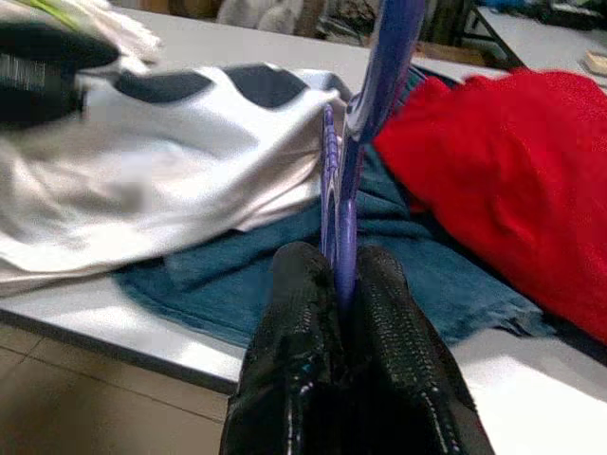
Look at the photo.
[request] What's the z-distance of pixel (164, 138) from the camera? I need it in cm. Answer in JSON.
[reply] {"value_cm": 23.1}
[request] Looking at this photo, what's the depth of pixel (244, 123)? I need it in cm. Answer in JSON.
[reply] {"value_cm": 22.9}
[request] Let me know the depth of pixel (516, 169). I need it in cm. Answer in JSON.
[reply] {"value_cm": 24.6}
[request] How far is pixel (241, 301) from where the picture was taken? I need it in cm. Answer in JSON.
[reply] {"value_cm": 23.1}
